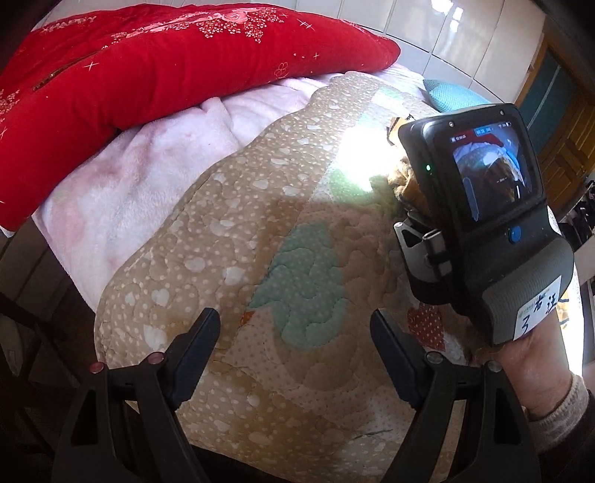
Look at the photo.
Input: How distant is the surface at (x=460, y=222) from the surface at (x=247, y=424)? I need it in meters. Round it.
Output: Just about 0.15 meters.
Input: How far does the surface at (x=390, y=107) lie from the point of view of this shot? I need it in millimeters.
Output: Depth: 384 millimeters.
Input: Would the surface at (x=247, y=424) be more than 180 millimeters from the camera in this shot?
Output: no
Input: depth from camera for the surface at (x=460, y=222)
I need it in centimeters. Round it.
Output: The camera is 8 centimeters from the surface at (x=460, y=222).
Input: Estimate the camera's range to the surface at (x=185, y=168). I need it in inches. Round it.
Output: It's roughly 8 inches from the lens.
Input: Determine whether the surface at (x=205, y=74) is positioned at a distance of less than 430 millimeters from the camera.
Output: yes
